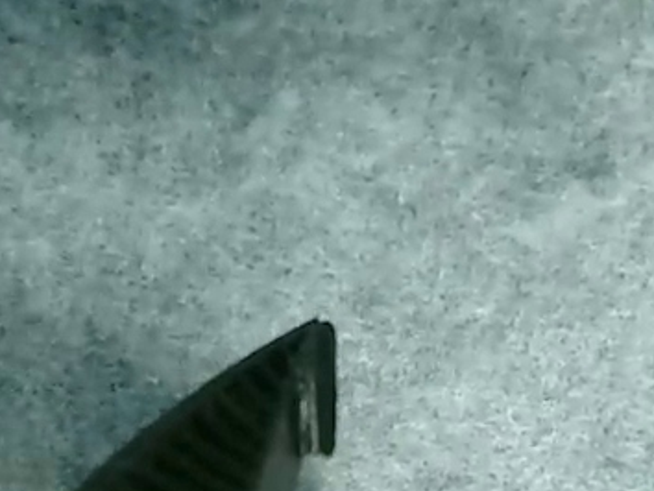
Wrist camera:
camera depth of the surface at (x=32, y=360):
19.4 cm
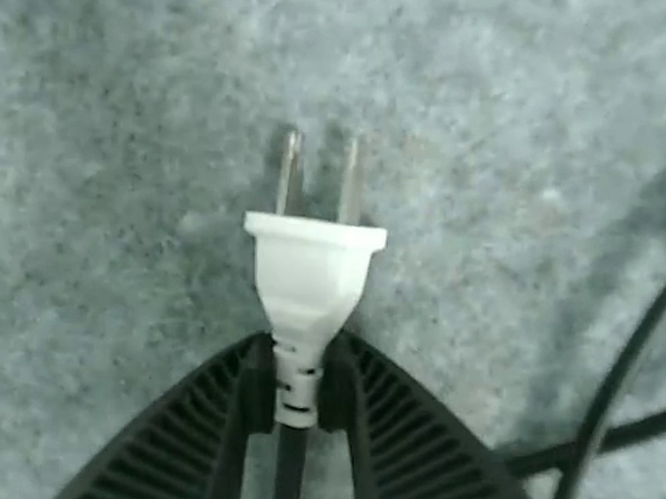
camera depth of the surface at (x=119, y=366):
13.5 cm
